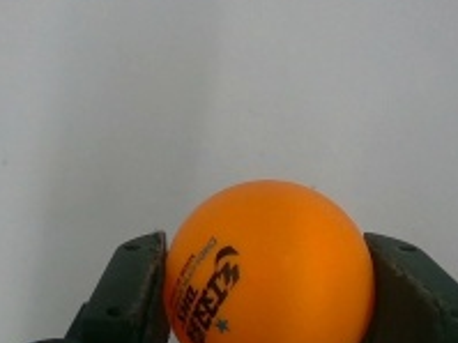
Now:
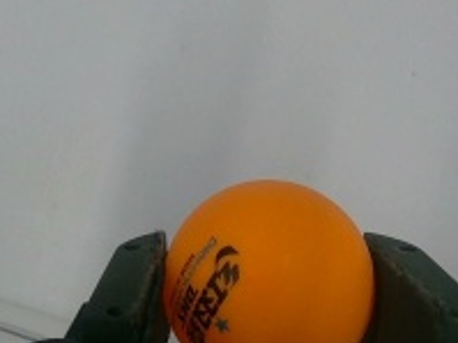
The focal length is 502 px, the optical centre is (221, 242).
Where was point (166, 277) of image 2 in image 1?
on the gripper
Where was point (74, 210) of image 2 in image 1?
out of view
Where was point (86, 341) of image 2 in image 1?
on the gripper
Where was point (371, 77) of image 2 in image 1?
hidden
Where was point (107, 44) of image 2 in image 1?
out of view
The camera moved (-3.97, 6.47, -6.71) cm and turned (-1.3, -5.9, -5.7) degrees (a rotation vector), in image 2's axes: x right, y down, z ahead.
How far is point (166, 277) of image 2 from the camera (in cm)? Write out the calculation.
In image 1: it moves with the camera, so can't triangulate
Depth ≈ 8.6 cm
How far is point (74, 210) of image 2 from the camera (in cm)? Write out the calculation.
In image 1: out of view, so can't triangulate
Depth ≈ 29.6 cm
